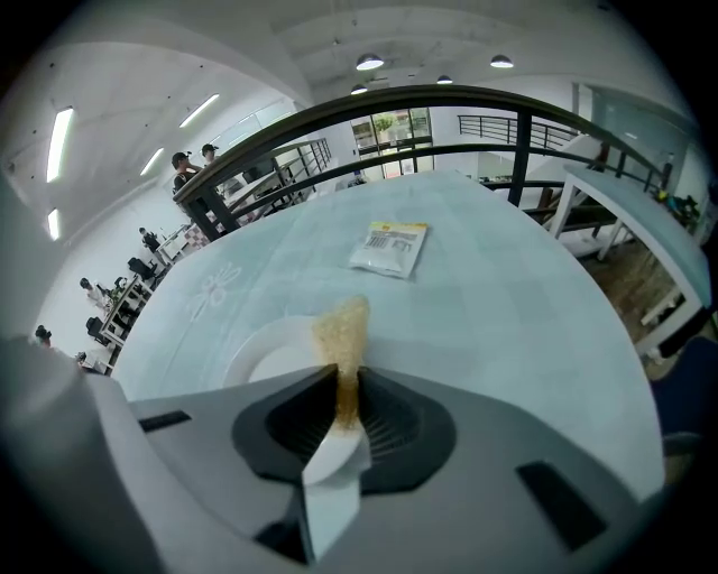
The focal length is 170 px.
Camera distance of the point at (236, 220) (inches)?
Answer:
28.3 in
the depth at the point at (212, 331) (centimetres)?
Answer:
22.2 cm
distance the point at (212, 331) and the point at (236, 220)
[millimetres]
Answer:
724 mm
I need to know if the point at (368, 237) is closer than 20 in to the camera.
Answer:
Yes
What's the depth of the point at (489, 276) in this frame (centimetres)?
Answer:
15.3 cm
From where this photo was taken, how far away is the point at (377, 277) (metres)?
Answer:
0.198 m
